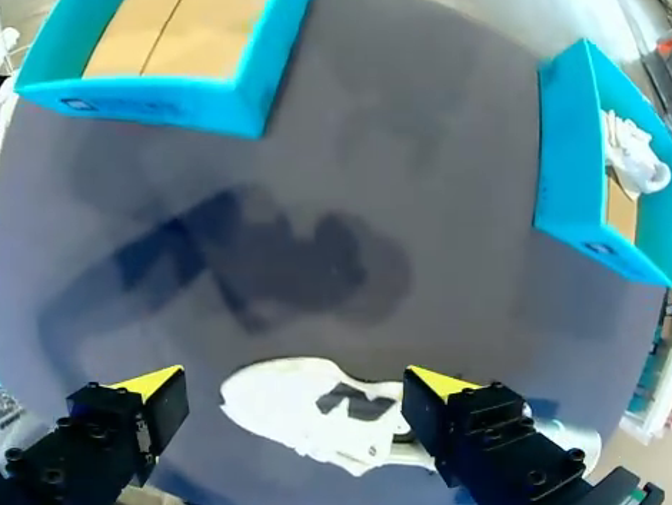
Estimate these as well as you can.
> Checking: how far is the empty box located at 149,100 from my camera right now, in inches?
9.8 inches
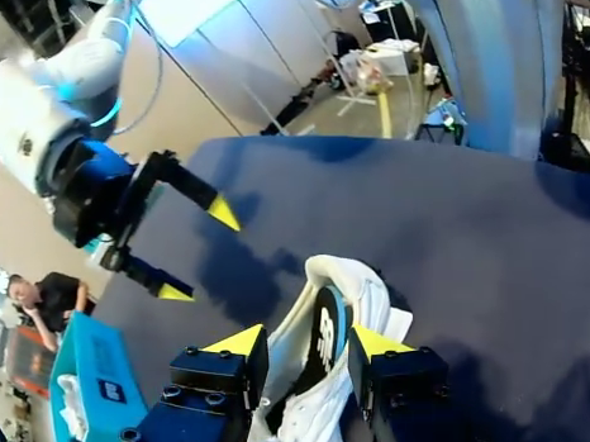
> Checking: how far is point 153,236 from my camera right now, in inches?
28.3 inches
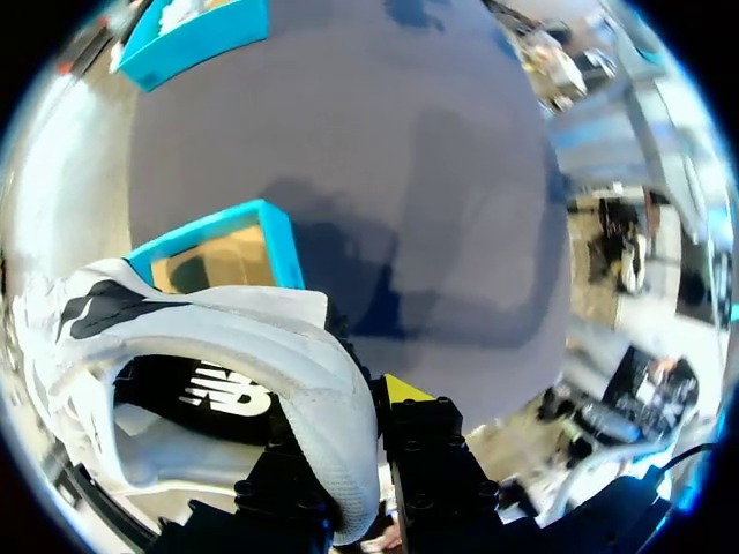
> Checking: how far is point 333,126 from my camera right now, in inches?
13.4 inches
